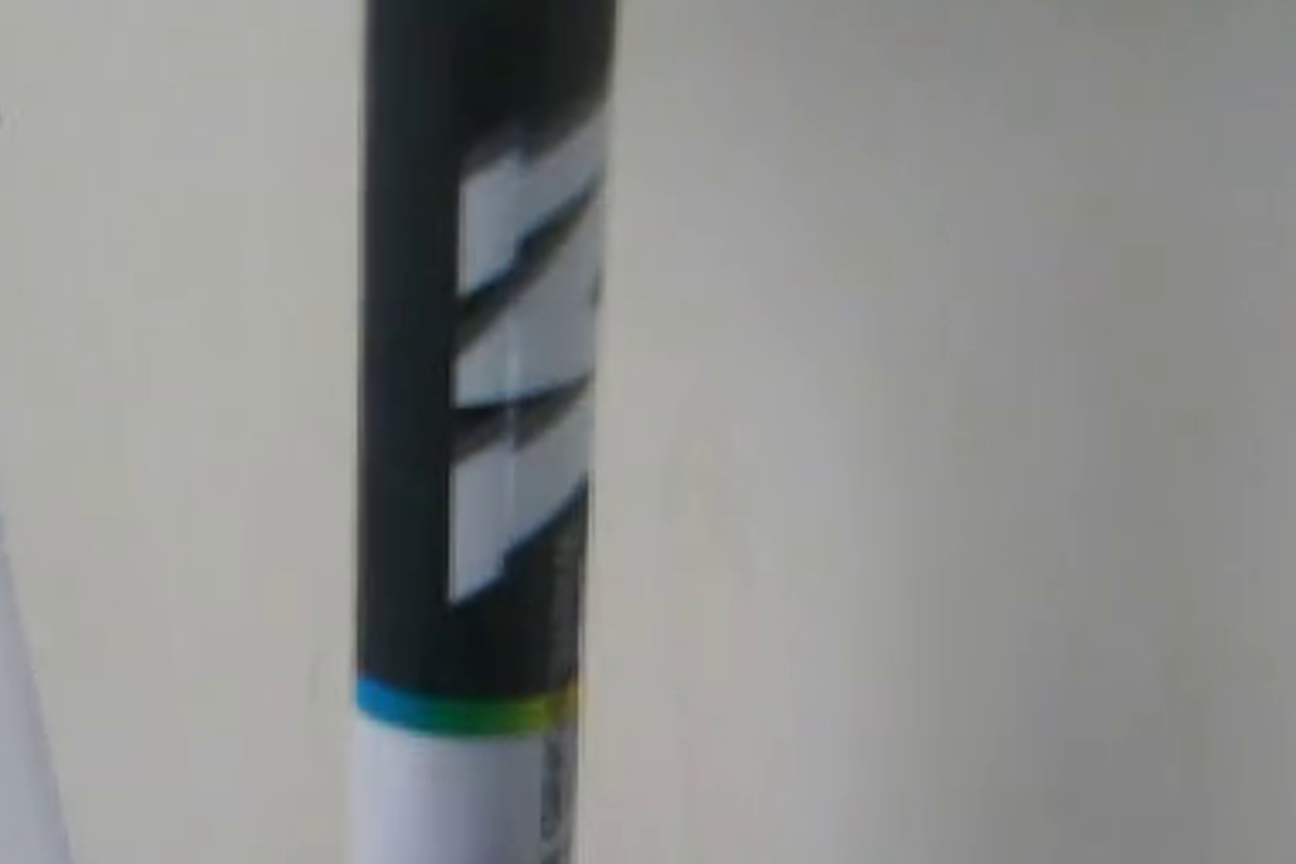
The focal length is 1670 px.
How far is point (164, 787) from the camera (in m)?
0.251
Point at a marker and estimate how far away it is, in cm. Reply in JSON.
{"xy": [494, 11], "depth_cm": 8.4}
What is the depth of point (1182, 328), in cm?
11.8
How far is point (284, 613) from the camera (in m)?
0.217
